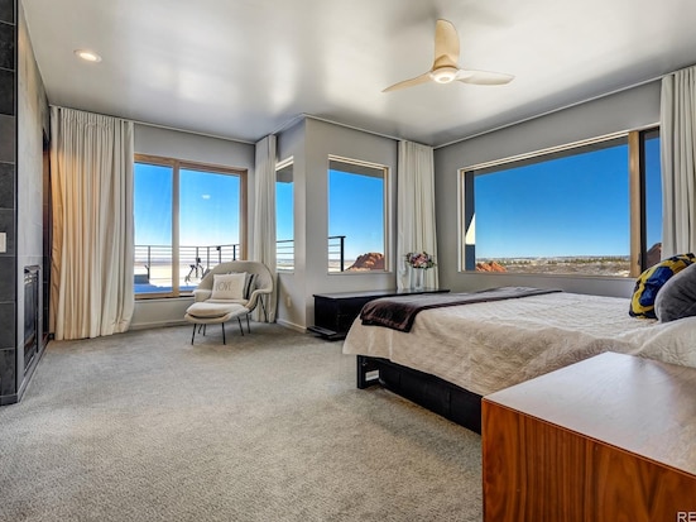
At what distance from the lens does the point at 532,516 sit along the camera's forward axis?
87 cm

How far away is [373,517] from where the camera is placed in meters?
1.38

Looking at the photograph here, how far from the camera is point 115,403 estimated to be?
248cm

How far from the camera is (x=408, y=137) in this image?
17.9ft

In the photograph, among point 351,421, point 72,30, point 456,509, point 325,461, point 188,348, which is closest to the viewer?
point 456,509

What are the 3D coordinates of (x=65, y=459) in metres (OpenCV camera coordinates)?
(-1.35, 0.95, 1.80)

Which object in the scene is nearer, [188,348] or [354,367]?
[354,367]

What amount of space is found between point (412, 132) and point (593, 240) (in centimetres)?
269

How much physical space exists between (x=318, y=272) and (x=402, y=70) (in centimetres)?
250

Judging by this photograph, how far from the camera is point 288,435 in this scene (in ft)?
6.63

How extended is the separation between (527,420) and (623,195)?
13.7 feet

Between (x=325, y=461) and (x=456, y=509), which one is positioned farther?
(x=325, y=461)

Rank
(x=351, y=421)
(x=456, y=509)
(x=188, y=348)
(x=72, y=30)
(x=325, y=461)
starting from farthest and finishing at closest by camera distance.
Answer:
(x=188, y=348), (x=72, y=30), (x=351, y=421), (x=325, y=461), (x=456, y=509)

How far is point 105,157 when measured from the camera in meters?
4.54

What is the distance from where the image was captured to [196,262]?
5566 mm

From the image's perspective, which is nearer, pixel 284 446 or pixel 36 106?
pixel 284 446

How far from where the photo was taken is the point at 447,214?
5.72 metres

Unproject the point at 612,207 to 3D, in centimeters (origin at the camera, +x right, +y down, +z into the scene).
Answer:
(298, -60, 410)

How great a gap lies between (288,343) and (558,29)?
12.3 ft

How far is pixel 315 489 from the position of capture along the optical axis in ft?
5.10

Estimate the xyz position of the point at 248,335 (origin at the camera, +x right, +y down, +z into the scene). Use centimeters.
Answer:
(-119, 89, 445)

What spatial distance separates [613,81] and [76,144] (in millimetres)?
5858

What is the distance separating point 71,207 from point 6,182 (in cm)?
212
